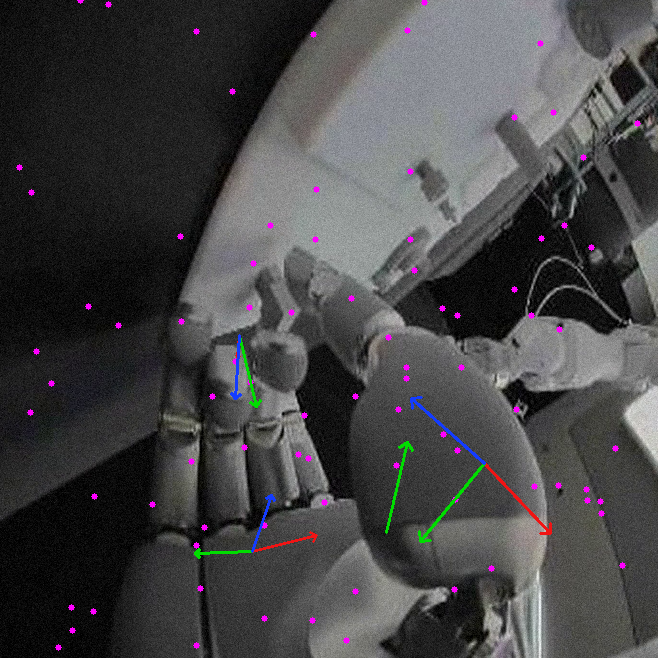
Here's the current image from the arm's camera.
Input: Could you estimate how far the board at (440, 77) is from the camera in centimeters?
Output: about 6.9 centimeters
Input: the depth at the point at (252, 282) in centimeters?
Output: about 13.3 centimeters
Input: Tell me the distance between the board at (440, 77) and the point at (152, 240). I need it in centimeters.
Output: about 10.8 centimeters
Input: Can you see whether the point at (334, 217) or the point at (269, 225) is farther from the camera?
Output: the point at (334, 217)
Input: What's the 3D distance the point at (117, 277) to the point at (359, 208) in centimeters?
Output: about 12.3 centimeters
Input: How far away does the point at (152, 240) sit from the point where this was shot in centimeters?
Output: about 7.7 centimeters
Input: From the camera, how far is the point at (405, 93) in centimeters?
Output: about 6.8 centimeters
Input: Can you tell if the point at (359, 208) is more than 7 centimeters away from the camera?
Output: yes
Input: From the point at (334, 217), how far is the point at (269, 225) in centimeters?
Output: about 4.3 centimeters
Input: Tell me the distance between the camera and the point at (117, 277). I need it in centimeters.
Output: about 7.5 centimeters
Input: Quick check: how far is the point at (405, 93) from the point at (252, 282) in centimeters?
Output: about 10.0 centimeters
